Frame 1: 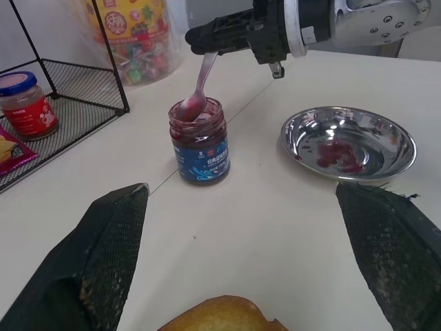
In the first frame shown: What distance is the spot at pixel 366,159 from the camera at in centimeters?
About 29.8 centimeters.
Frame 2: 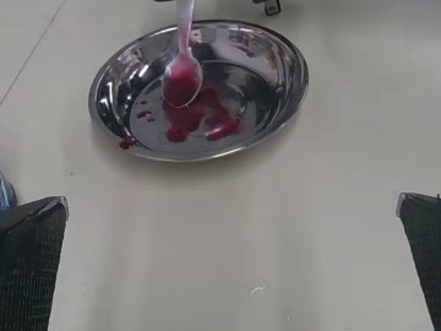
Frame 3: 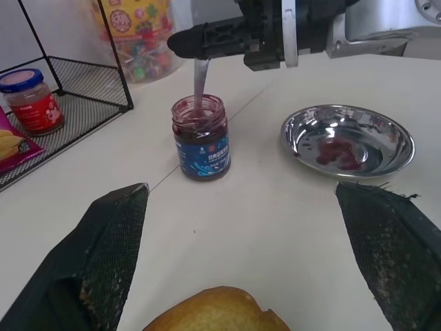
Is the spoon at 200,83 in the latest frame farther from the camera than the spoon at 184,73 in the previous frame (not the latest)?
No.
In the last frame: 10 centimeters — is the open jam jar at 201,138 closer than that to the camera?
No.
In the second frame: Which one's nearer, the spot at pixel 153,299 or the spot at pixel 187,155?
The spot at pixel 153,299.
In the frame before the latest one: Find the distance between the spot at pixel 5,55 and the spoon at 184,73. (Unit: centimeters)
About 18.2 centimeters.
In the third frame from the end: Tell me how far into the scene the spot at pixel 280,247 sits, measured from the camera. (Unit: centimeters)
About 22.9 centimeters.
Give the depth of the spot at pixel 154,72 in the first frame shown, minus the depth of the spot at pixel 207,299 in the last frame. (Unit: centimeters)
33.7 centimeters.
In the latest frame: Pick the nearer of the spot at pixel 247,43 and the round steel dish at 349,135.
The spot at pixel 247,43.
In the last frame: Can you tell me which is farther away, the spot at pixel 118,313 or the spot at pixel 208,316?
The spot at pixel 208,316.
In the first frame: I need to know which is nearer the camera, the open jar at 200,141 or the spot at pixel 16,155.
The open jar at 200,141.
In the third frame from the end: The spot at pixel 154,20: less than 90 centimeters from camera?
Yes.
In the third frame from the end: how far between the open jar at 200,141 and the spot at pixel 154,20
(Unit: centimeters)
About 32.9 centimeters.
